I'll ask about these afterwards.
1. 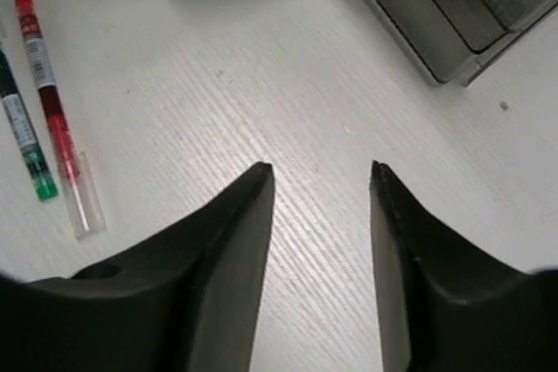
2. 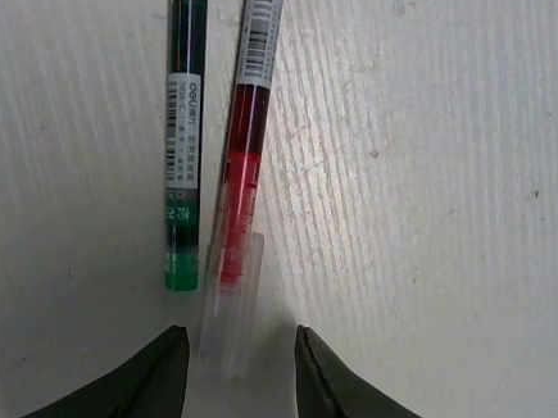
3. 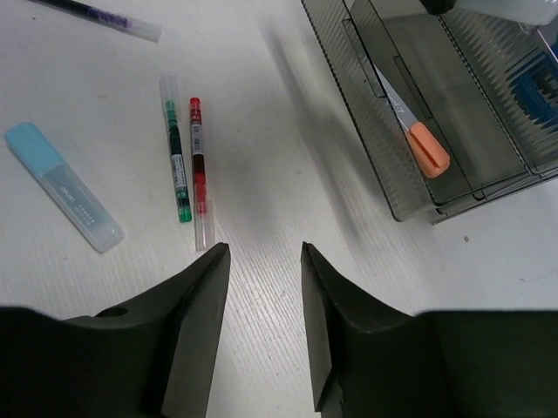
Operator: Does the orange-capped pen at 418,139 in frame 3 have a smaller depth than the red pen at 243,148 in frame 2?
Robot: no
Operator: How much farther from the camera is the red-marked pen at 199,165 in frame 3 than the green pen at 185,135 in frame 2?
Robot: 15.8 cm
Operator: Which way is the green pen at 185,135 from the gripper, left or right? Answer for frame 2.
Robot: left
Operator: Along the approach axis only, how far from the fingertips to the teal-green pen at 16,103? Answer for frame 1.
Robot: 10.1 cm
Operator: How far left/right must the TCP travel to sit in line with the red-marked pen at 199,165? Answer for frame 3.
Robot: left by 6.4 cm
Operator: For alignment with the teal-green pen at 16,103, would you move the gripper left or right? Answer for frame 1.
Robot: left
